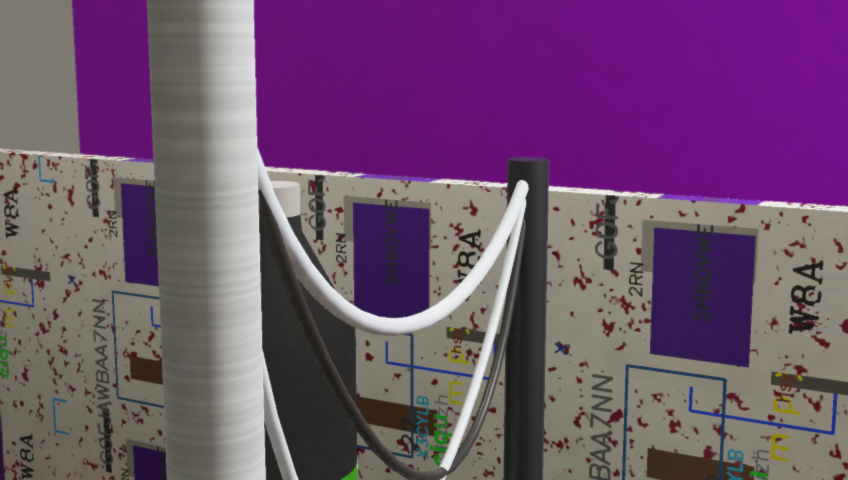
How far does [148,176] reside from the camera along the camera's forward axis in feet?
3.107

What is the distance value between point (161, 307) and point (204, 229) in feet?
0.085

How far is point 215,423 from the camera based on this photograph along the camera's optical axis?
0.291 m

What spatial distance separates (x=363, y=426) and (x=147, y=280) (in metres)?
0.614

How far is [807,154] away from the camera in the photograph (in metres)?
3.452

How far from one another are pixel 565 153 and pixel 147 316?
312.9 centimetres

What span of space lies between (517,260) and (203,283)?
0.282 m

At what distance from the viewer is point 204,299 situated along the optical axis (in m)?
0.285

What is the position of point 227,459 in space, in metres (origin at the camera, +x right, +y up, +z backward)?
(-0.051, -0.056, -0.294)

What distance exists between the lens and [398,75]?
14.507ft

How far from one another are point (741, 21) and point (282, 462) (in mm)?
3426

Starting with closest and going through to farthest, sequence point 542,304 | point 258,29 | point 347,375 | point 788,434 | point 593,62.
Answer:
point 542,304
point 347,375
point 788,434
point 593,62
point 258,29

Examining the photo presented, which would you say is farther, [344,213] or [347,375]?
[344,213]

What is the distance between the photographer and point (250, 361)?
29.5cm

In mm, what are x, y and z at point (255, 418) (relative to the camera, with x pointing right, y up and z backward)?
(-44, -47, -299)

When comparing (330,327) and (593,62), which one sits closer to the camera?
(330,327)

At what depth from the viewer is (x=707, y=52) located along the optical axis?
3609mm

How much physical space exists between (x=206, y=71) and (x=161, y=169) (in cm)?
2.8

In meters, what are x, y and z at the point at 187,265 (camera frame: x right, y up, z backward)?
(-0.059, -0.006, -0.284)

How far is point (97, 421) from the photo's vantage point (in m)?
1.021

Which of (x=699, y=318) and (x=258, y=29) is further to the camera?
(x=258, y=29)

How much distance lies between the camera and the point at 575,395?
0.789 m

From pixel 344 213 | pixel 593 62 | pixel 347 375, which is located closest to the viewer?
pixel 347 375
